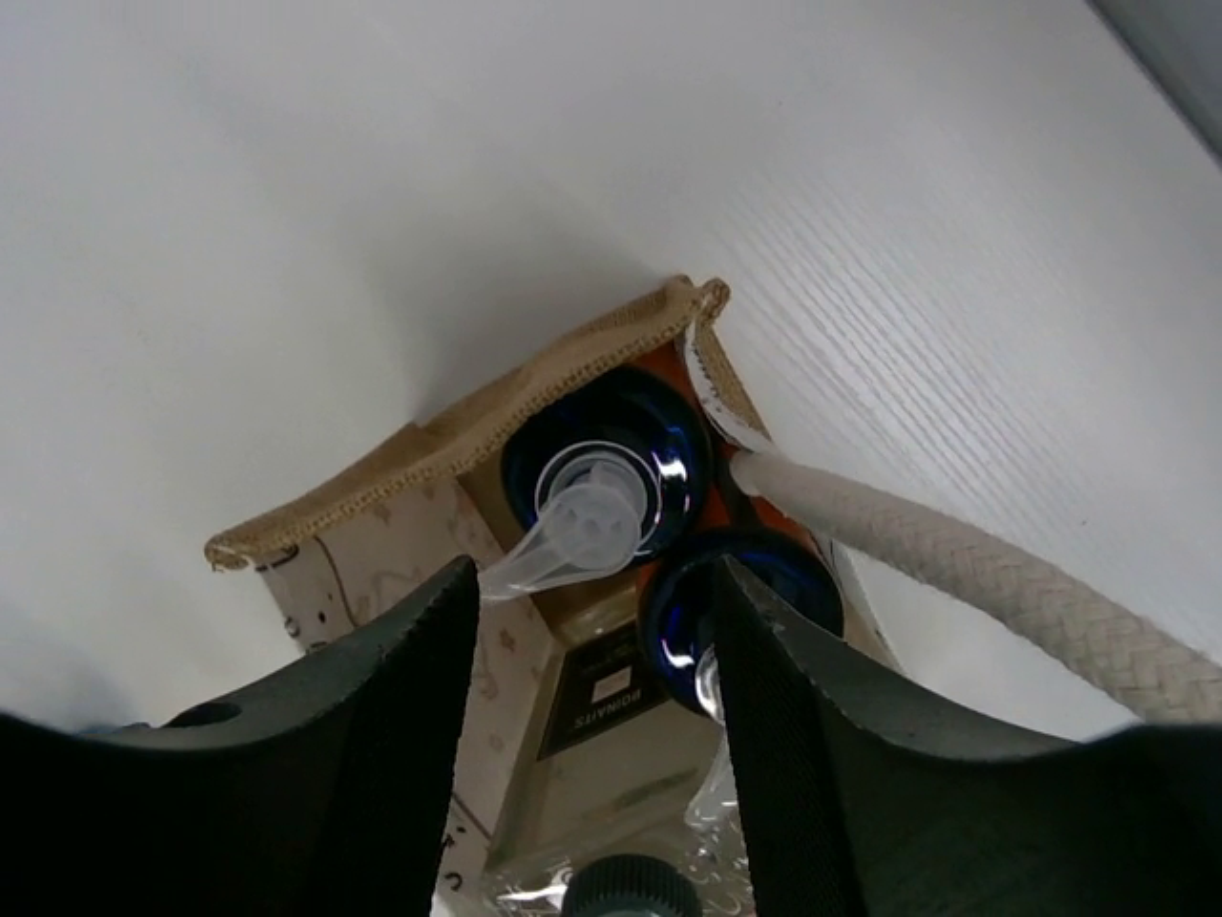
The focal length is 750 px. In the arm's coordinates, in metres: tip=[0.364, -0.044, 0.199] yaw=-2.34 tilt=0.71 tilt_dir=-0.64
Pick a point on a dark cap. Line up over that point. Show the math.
Dark cap: pixel (631, 891)
Going straight down, the gripper lands at: (594, 560)
Offset right in the picture: about 0.008 m
Offset up in the picture: about -0.081 m
Picture right, in the arm's axes = (cos(yaw), sin(yaw)) = (cos(-2.34), sin(-2.34)) = (-0.696, -0.718)
Picture up, in the arm's axes = (-sin(yaw), cos(yaw)) = (0.718, -0.696)
Move = offset right * picture right + offset up * picture up = 0.008 * (-0.696, -0.718) + (-0.081) * (0.718, -0.696) = (-0.064, 0.051) m
Target = tip + move = (0.364, -0.044) + (-0.064, 0.051) = (0.300, 0.007) m
Distance to move = sqrt((-0.064)^2 + 0.051^2) = 0.082 m
Lined up before moving (within 0.02 m)? 0.082 >= 0.02, so no
